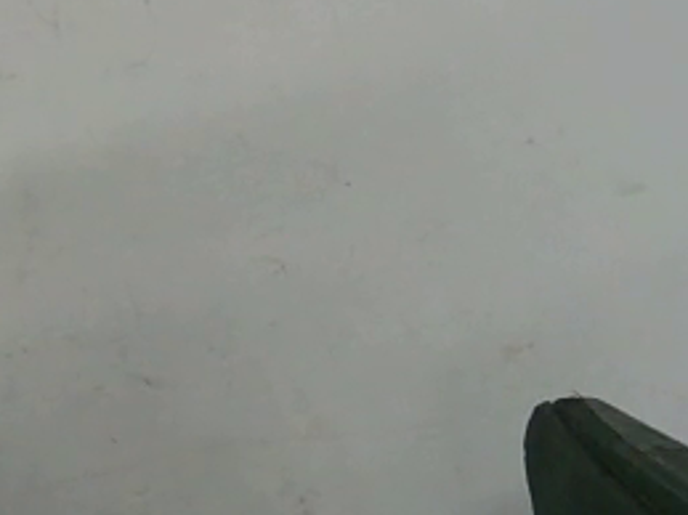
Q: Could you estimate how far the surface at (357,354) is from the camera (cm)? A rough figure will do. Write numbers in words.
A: Twenty-one centimetres
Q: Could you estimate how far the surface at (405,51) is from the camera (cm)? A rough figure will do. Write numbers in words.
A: Twenty-four centimetres
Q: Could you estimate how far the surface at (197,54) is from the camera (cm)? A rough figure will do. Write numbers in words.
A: Twenty-three centimetres
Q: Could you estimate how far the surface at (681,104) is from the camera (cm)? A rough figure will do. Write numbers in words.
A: Twenty-five centimetres
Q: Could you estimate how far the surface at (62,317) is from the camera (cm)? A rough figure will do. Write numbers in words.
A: Twenty centimetres
